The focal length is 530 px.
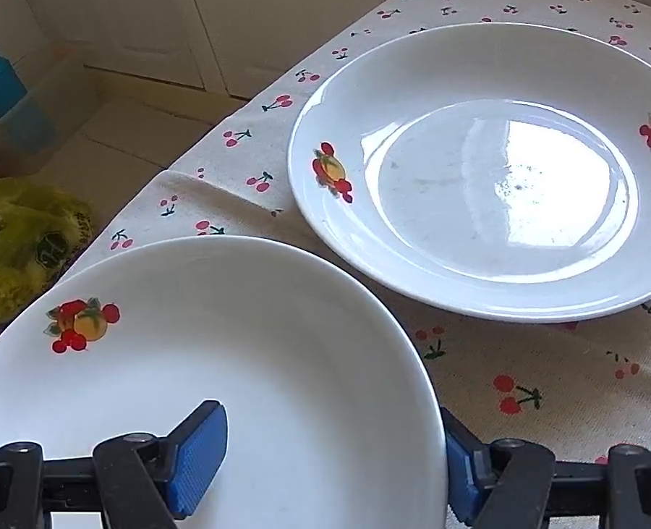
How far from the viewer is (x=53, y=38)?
1.456 meters

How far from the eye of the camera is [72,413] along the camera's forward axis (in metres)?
0.169

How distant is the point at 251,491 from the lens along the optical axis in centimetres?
14.5

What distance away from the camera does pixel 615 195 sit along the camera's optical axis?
0.685 ft

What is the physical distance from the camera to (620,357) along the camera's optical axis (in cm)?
16.1

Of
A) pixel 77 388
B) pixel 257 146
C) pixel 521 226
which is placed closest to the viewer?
pixel 77 388

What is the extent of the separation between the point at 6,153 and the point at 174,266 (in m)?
1.433

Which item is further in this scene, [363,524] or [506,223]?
[506,223]

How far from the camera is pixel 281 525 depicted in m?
0.135

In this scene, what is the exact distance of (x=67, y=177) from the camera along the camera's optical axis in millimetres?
1313

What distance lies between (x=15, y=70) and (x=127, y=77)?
41.2cm

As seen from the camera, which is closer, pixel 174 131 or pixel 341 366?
pixel 341 366

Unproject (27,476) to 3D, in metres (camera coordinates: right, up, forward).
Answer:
(-0.048, -0.034, 0.073)

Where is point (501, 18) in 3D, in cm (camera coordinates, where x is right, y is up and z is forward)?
(11.5, 16.3, 31.6)

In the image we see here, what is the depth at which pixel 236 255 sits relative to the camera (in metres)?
0.169

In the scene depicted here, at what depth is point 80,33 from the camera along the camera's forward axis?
4.410ft

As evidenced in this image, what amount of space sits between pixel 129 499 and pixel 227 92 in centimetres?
118.5

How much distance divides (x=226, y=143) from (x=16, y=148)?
4.378 ft

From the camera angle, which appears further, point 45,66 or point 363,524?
point 45,66

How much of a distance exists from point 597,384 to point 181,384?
0.455 ft

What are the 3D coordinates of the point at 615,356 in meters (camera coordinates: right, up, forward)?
(0.098, -0.030, 0.161)

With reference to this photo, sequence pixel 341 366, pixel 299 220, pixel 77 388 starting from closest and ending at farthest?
pixel 341 366 < pixel 77 388 < pixel 299 220

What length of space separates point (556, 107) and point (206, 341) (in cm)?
19.9
